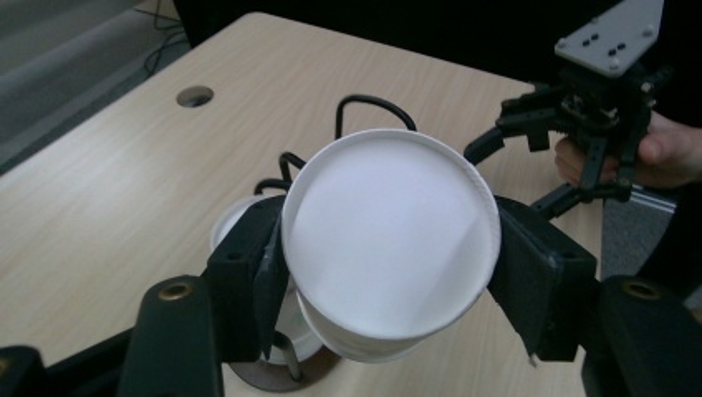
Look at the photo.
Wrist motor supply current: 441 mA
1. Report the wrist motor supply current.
441 mA
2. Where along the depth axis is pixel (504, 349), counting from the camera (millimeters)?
289
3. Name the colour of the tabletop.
The tabletop is a light wood beige.
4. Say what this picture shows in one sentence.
A dark gripper holds a white paper cup upside down or end-on above a light wooden table, while a person's hand holds another gripper nearby.
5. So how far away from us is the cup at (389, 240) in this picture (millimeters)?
85
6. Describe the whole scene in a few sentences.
Black gripper jaws hold a round white cup-like object in the middle of the view, above a pale wooden table with a round hole in it. Curved black rods and more white round objects are partly hidden behind it. On the right, a person's hand is by a second black gripper with a grey plate on top.
